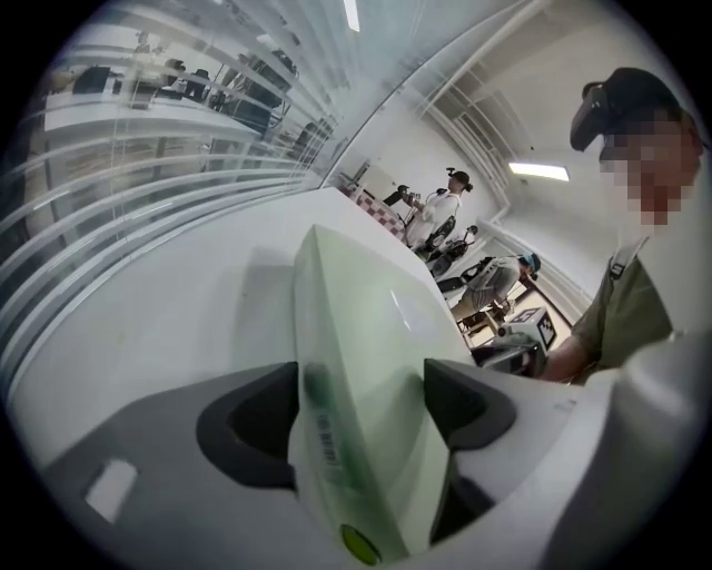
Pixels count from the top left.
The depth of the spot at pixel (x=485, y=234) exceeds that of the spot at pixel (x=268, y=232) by 309.6 centimetres.
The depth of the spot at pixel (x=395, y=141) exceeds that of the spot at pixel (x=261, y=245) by 251.1 centimetres.
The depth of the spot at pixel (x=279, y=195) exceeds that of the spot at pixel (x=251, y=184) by 10.6 centimetres.
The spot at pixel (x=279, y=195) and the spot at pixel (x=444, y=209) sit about 159.0 centimetres from each other.
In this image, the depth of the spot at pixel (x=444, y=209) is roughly 143.4 centimetres.
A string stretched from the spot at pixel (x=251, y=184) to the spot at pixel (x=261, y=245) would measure 11.5 centimetres.
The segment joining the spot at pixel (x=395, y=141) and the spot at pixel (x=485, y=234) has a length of 291.8 centimetres.
